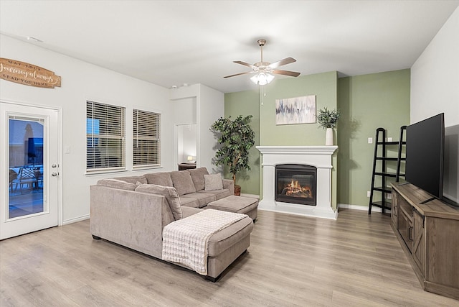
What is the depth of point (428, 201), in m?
2.479
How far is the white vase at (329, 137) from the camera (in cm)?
451.2
